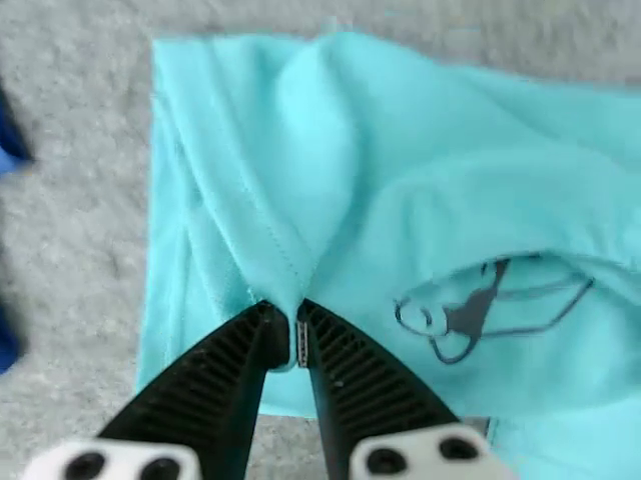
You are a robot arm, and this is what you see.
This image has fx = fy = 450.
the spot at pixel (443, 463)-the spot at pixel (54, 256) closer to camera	spot at pixel (443, 463)
